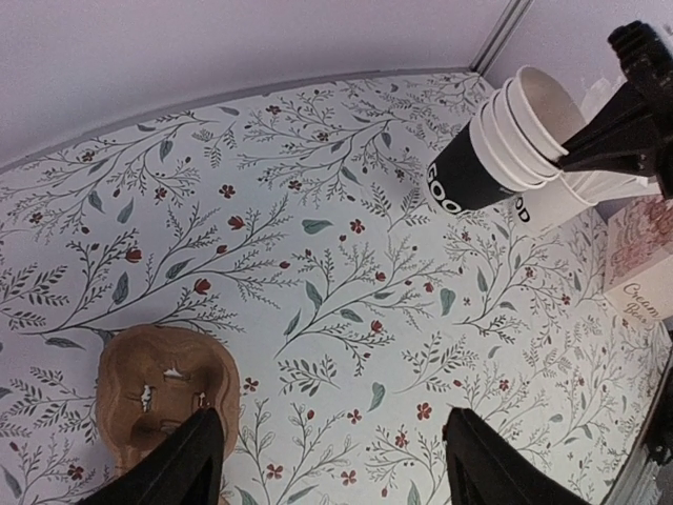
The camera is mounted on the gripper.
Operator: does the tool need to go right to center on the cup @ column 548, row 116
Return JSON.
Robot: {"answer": true}
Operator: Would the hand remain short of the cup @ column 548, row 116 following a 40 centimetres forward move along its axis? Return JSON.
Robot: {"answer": false}
